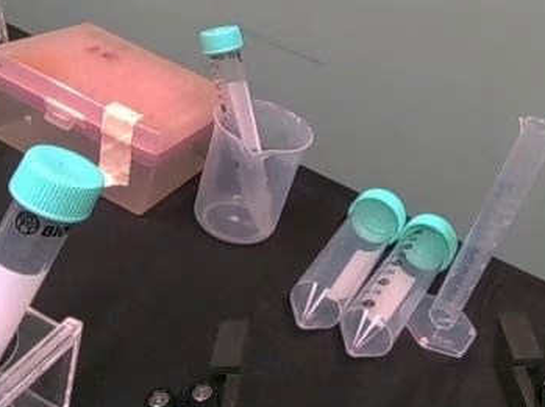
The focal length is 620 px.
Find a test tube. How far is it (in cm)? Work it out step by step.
Position in the image: (342, 267)
Edge pixels: (326, 246), (368, 275)
Apparent span = √((368 - 326)² + (275 - 246)²) = 51 px
True span ≈ 2.9 cm
Distance from the camera = focal length × true span / apparent span = 620 × 2.9 / 51 = 35.3 cm
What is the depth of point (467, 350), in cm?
33.3
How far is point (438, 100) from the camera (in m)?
0.656
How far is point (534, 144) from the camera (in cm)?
29.0
